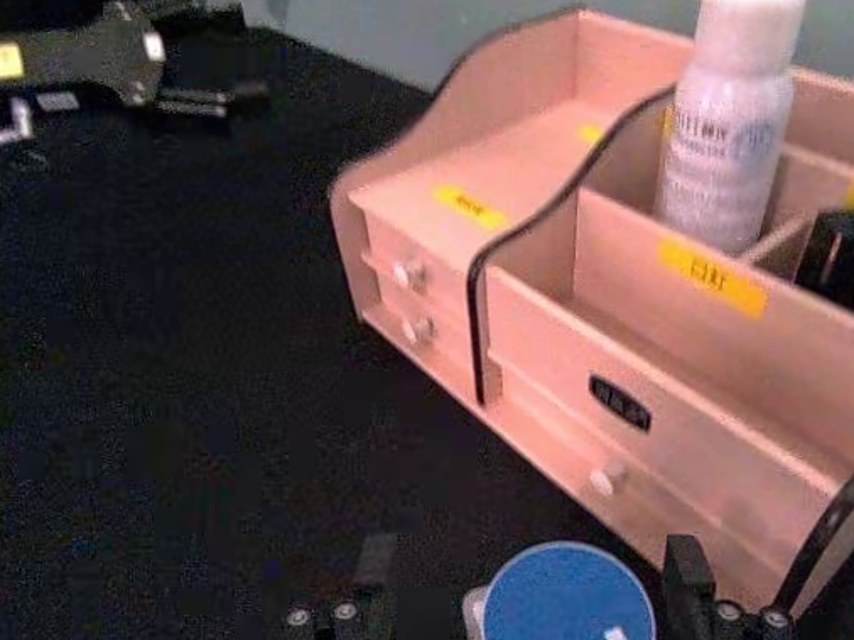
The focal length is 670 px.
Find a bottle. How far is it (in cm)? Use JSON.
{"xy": [731, 105], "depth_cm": 24.2}
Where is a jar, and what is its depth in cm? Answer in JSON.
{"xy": [567, 618], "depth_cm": 19.4}
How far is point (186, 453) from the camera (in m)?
0.331
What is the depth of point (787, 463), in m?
0.202
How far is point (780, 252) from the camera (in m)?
0.277
